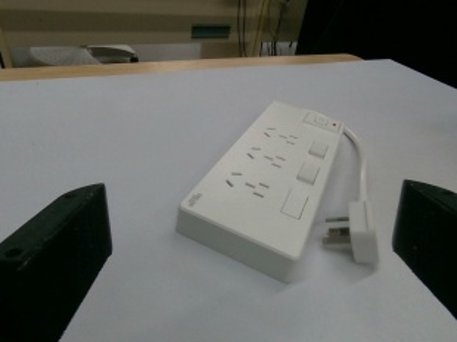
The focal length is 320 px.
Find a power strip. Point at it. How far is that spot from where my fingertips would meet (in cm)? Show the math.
Where the fingertips would meet: at (245, 198), depth ≈ 11.4 cm
Power strip: at (249, 208), depth ≈ 22.2 cm
Ahead = object depth − fingertip depth = 22.2 − 11.4 = 10.8 cm
Right of the fingertips ≈ 1.2 cm
Down from the fingertips ≈ 1.4 cm
Distance = √(ahead² + right² + down²) = √(10.8² + 1.2² + 1.4²) = 11.0 cm
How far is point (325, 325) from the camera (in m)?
0.187
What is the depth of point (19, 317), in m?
0.060
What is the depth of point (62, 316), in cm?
7.4
